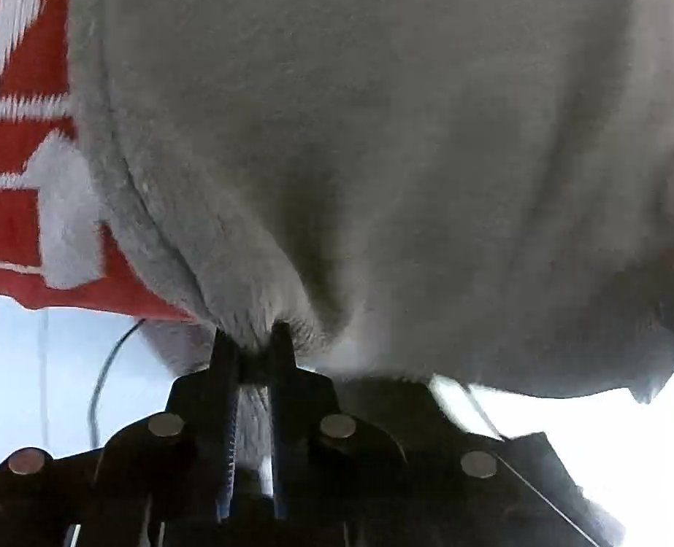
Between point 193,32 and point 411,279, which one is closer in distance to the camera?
point 193,32

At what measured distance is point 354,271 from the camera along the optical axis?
16.0cm

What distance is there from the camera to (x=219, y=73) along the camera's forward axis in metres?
0.120

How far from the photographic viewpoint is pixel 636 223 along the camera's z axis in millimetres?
191

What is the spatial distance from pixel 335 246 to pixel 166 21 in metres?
0.091

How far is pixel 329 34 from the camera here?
0.398ft

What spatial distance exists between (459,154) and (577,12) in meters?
0.091

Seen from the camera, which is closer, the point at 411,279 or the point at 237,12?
the point at 237,12

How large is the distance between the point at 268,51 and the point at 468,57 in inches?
2.80

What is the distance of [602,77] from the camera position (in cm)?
16.0

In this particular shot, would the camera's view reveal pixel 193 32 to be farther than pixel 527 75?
No

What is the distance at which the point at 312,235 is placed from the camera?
0.150 m

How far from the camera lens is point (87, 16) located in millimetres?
97

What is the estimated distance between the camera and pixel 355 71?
0.130 metres

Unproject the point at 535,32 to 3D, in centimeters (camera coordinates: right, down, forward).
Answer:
(8.4, -9.1, 14.9)

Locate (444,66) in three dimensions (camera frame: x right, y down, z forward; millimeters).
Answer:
(39, -68, 139)

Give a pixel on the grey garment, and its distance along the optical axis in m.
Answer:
(359, 52), 0.127 m

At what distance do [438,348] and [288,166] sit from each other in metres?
0.118
